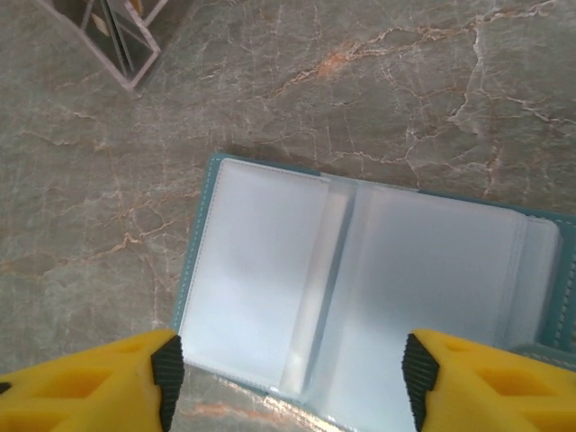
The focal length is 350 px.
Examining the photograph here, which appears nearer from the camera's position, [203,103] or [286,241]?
[286,241]

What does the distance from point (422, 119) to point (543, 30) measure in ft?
0.174

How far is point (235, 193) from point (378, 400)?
0.342 feet

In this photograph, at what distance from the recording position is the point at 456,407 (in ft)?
0.216

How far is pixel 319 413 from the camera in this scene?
0.151 m

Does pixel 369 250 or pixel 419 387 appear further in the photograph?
pixel 369 250

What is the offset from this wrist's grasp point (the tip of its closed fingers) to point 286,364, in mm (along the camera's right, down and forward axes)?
(-3, 30, 57)

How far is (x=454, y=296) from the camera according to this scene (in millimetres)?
127

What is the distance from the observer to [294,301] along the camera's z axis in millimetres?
152

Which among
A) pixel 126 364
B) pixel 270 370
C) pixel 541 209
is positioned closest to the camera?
pixel 126 364

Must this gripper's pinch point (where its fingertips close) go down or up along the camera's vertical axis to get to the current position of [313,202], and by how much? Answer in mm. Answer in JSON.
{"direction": "up", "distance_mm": 40}

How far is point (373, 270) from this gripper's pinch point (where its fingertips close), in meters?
0.059

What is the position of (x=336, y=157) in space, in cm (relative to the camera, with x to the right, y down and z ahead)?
(2.0, -2.6, 16.2)

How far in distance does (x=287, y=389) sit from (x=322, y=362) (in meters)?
0.020

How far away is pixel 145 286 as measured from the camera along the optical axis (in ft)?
0.655

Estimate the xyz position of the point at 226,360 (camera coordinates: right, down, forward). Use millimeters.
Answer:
(-29, 66, 156)

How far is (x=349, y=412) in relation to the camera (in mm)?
143

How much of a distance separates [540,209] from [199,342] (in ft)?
0.490

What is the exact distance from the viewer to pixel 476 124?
0.457 ft

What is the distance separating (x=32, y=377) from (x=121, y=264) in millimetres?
153

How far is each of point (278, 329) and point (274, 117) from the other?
102mm

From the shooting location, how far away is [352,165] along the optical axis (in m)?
0.158

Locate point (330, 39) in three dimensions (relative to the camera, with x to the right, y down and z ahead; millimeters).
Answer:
(19, -84, 169)

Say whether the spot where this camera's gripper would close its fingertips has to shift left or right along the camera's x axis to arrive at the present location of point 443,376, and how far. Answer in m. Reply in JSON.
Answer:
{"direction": "right", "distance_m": 0.031}

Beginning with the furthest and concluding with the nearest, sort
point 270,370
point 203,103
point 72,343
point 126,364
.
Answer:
point 72,343 → point 203,103 → point 270,370 → point 126,364

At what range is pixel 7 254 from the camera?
0.843 ft
